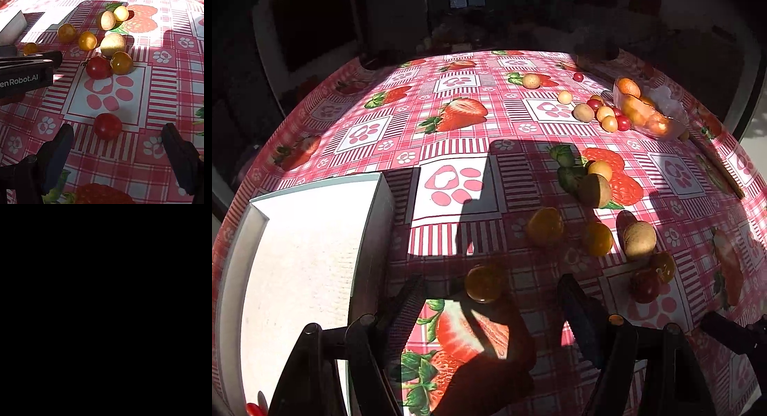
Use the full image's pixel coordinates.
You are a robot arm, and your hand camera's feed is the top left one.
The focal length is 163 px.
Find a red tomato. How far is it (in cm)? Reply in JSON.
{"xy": [107, 126], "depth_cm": 11.4}
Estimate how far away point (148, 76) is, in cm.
15.4
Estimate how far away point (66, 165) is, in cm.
11.4
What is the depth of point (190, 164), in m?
0.066
